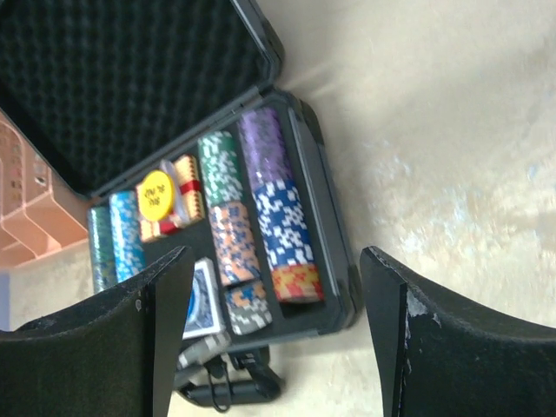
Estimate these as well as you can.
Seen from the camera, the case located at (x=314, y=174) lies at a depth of 12 inches.
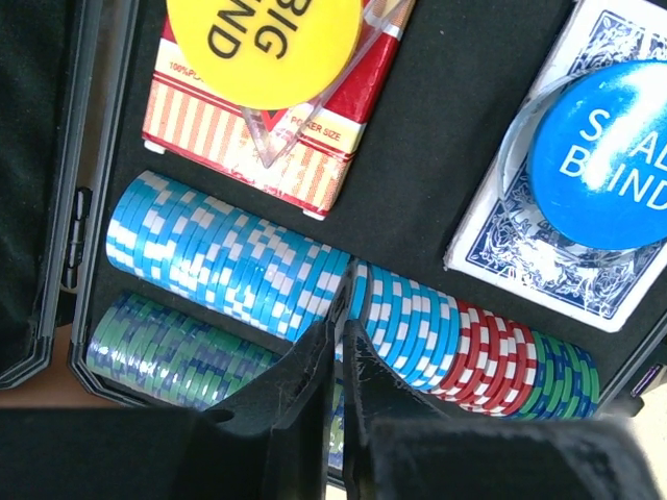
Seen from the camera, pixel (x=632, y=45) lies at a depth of 5 inches.
